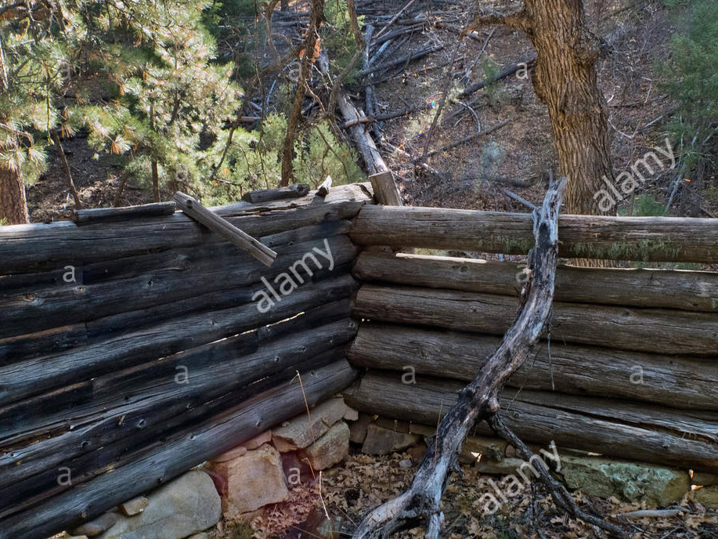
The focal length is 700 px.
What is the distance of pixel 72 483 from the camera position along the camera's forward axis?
384 centimetres

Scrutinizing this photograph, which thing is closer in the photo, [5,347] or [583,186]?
[5,347]

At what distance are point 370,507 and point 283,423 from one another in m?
0.89

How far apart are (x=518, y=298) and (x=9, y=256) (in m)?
3.38

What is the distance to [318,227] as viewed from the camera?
18.0 feet

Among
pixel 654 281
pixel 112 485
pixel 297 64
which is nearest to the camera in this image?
pixel 112 485

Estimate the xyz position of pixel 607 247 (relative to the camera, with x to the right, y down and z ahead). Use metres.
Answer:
(1.76, -0.16, 4.91)

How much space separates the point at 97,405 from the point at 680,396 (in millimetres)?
3746

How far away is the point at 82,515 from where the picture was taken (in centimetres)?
388

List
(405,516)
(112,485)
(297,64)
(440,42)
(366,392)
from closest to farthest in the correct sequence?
(405,516) → (112,485) → (366,392) → (297,64) → (440,42)

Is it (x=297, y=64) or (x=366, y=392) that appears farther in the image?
(x=297, y=64)

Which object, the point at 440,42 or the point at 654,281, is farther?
the point at 440,42

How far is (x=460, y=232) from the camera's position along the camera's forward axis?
536 centimetres

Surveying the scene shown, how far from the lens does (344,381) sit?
5710 millimetres

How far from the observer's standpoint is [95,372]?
13.0 ft

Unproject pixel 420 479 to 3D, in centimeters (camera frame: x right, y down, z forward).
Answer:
(32, 108, 353)

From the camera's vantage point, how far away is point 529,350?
4.42 m

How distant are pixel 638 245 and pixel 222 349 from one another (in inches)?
116

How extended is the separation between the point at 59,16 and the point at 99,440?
642cm

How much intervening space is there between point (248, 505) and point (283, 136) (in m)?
6.40

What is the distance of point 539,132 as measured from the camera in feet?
51.5

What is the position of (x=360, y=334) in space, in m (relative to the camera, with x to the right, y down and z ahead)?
(0.02, 0.54, 5.84)

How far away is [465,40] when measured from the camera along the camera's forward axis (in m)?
19.7
